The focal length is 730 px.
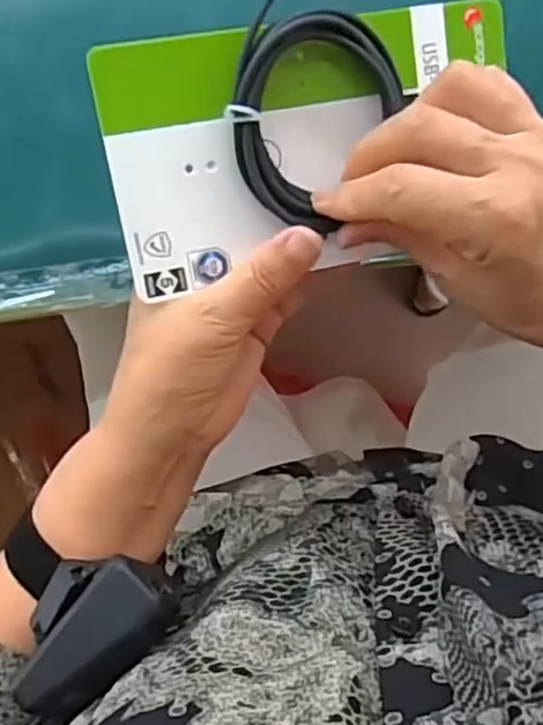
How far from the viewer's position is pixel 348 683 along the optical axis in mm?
231

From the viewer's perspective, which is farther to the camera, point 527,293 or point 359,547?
point 359,547

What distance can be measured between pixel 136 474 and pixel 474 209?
6.75 inches

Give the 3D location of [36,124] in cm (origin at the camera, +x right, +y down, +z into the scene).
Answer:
(-12.5, -12.7, 39.4)

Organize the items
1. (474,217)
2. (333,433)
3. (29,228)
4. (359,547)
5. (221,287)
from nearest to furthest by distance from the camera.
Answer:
1. (474,217)
2. (221,287)
3. (359,547)
4. (29,228)
5. (333,433)

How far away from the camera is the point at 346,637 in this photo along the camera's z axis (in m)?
0.260

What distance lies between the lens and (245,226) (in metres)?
0.313

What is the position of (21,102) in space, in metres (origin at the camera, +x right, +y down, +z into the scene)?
(-0.133, -0.138, 0.394)

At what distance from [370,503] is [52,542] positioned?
0.502 feet

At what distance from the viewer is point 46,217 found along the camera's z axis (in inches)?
15.56

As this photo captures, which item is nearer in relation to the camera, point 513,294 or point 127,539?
point 513,294

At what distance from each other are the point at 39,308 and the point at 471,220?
9.12 inches

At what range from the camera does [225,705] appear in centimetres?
22.9

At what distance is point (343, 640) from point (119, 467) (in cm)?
11.5

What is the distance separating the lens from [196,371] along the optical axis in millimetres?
303

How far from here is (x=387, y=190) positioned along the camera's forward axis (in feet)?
0.882

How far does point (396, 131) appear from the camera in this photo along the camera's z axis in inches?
10.71

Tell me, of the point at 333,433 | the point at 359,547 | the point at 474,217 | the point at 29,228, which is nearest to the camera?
the point at 474,217

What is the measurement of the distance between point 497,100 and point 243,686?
225 mm

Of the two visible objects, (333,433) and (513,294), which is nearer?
(513,294)

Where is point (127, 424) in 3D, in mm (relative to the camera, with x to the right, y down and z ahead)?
(-60, 26, 306)

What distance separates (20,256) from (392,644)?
272 millimetres

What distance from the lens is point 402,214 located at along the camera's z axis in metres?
0.269
